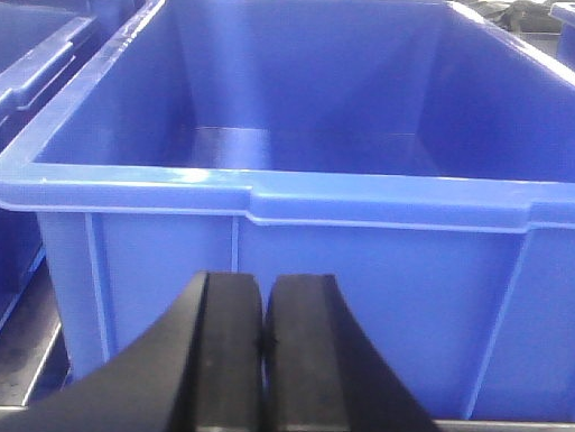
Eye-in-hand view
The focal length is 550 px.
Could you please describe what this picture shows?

A dark two-fingered gripper is in front of a large blue bin that looks empty, with parts of other blue bins at the sides.

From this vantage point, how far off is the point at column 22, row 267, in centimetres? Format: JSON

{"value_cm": 39.3}

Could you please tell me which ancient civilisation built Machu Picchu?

Machu Picchu was built by the Inca civilisation.

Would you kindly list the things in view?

Blue bins, dark gripper fingers, metallic-looking surface

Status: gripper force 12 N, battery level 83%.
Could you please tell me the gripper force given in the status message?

The gripper force is 12 N.

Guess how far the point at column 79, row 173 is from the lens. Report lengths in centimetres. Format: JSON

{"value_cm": 24.2}

